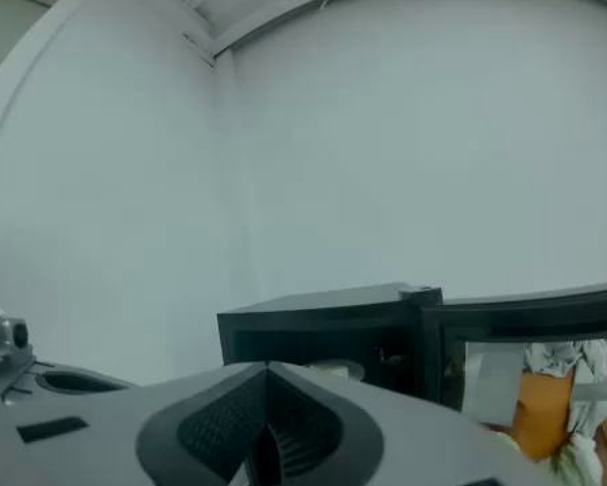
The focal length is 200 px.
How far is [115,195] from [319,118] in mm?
841

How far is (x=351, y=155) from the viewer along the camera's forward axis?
0.777 m

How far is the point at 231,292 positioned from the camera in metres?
0.803

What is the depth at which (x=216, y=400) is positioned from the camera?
5.8 cm

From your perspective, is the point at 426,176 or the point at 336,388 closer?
the point at 336,388

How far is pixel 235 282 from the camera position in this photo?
818 millimetres

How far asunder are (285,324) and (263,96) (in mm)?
1133

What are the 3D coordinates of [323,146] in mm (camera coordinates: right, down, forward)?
(86, -399, 820)

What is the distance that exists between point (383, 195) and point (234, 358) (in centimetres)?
69.0

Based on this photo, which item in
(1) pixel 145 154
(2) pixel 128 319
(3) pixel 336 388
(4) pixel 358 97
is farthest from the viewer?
(4) pixel 358 97

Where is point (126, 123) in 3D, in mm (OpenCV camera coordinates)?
(-615, -457, 526)

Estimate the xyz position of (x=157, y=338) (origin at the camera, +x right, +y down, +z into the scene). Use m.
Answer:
(-0.453, 0.292, 0.493)

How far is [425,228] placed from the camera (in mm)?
659

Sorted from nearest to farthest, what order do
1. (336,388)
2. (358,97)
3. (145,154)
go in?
(336,388)
(145,154)
(358,97)

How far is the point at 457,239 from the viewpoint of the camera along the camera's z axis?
618 mm

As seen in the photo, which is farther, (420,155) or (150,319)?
(420,155)

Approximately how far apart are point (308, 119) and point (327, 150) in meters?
0.195

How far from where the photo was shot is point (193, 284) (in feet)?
2.167

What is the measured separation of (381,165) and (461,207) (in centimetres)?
31.8

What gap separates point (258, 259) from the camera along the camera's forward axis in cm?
84.0

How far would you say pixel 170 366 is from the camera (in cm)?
49.8

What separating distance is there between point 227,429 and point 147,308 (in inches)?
25.10

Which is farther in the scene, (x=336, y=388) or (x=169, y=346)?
(x=169, y=346)
